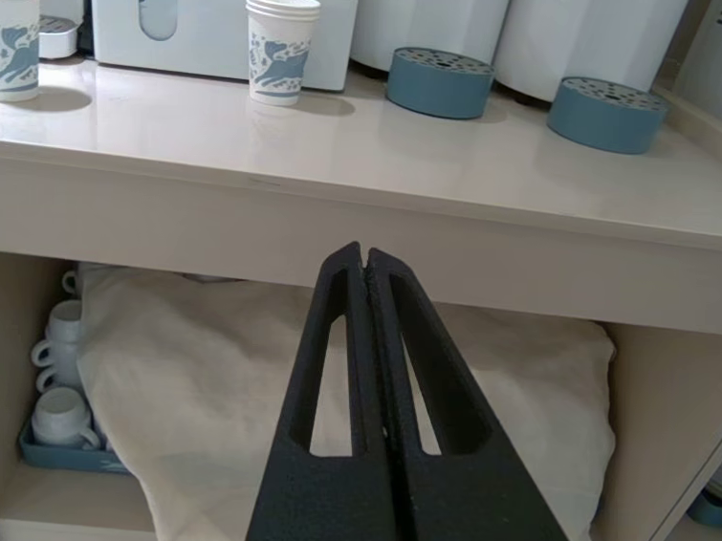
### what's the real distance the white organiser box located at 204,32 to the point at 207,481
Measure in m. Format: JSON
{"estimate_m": 0.530}

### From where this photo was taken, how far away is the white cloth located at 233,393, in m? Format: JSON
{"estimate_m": 0.768}

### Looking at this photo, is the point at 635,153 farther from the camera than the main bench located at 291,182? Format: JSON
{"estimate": true}

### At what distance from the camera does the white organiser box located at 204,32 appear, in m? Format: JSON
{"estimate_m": 0.674}

